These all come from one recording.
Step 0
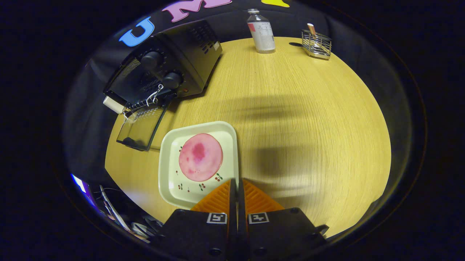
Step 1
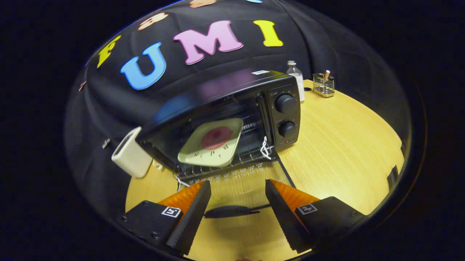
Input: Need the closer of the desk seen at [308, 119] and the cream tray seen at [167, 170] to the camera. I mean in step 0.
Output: The desk is the nearer one.
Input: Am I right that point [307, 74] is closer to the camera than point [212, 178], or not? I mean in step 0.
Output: no
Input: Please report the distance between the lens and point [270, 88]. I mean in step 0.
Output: Roughly 20.0 cm from the viewpoint.
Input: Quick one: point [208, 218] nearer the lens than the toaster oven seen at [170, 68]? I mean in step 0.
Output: yes
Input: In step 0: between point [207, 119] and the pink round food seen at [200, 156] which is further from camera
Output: I think point [207, 119].
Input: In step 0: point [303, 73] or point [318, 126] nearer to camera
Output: Point [318, 126] is closest.
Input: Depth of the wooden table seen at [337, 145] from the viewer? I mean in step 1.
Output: Its depth is about 22.1 cm.
